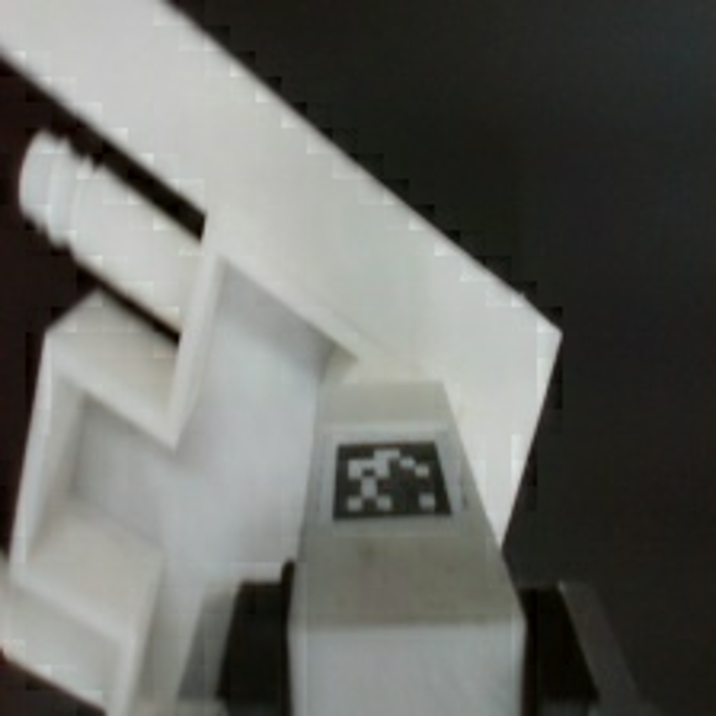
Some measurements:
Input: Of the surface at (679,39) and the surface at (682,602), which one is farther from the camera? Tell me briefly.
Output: The surface at (682,602).
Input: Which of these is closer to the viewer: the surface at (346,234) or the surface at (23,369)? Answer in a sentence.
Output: The closer one is the surface at (346,234).
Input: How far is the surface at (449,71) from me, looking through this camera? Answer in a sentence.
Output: The camera is 15.2 cm from the surface at (449,71).
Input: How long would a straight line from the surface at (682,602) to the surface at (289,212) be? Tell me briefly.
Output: roughly 16.3 cm
